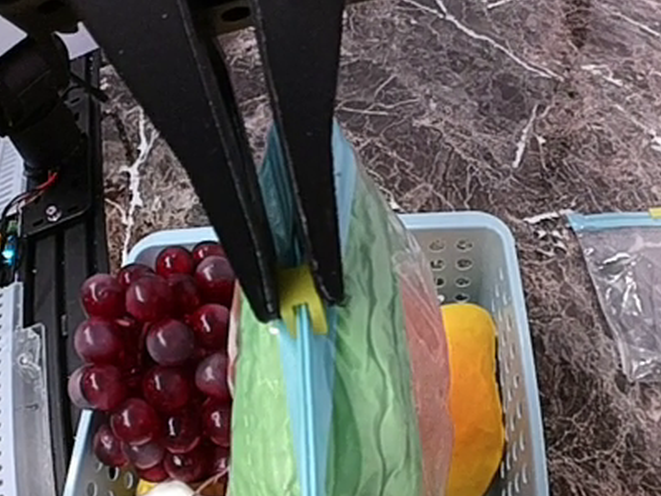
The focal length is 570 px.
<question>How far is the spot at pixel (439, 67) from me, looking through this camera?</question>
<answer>around 514 millimetres</answer>
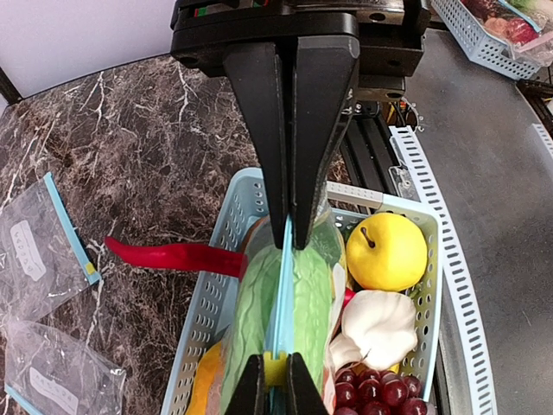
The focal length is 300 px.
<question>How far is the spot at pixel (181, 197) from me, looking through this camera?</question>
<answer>around 367 millimetres</answer>
